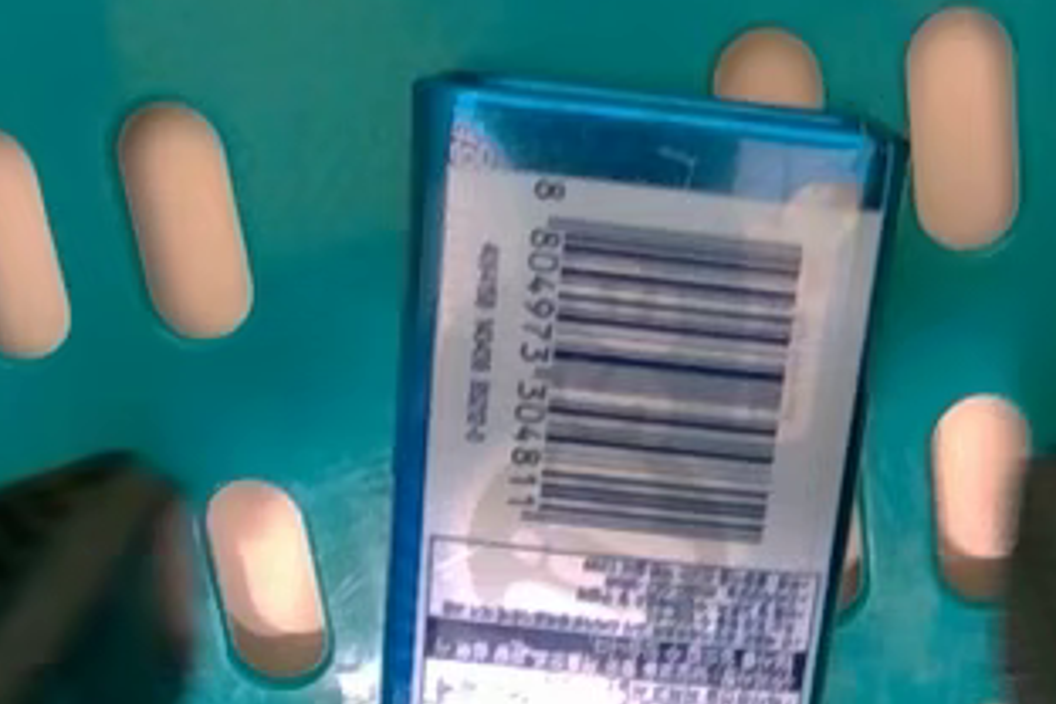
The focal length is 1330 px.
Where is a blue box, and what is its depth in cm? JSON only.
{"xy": [631, 533], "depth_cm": 11.4}
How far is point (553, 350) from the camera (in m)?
0.110
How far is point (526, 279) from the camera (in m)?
0.108
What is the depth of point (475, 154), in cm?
10.5
